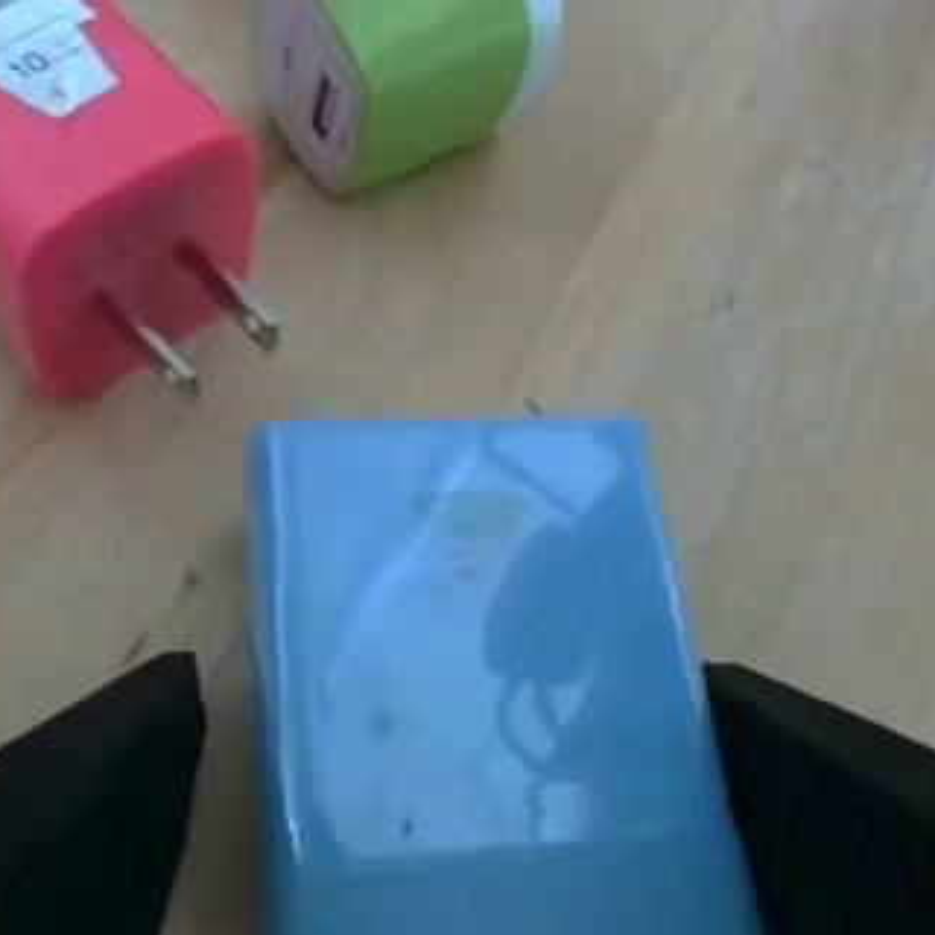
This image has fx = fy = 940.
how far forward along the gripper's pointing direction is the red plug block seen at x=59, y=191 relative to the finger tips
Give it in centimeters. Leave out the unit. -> 0.8
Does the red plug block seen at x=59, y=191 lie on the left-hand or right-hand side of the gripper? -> left
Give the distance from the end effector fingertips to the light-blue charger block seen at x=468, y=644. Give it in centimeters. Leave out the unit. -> 2.3
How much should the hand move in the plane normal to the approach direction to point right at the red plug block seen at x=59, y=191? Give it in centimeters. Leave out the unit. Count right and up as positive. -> (-4.0, 5.5)
